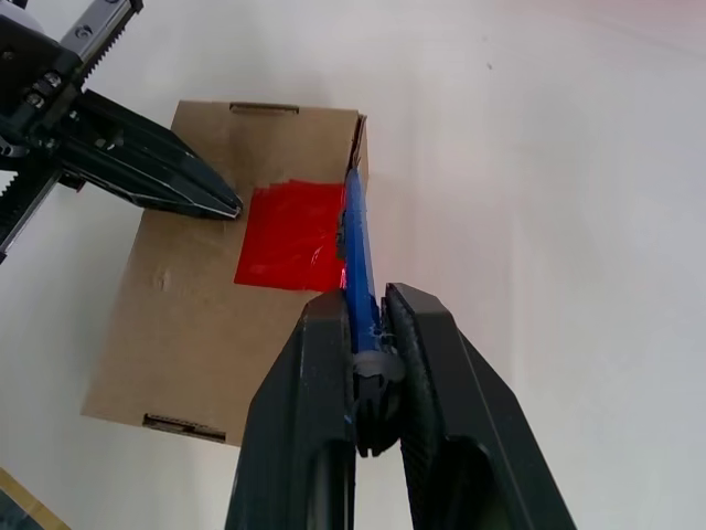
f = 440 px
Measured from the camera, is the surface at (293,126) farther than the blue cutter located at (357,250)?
Yes.

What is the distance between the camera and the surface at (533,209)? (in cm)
About 22.9 cm.

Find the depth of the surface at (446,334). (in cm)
About 7.2 cm.

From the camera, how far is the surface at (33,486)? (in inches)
About 8.9 in.

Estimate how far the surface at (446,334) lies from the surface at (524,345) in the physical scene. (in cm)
About 15.6 cm.

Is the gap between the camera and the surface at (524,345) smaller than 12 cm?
No.

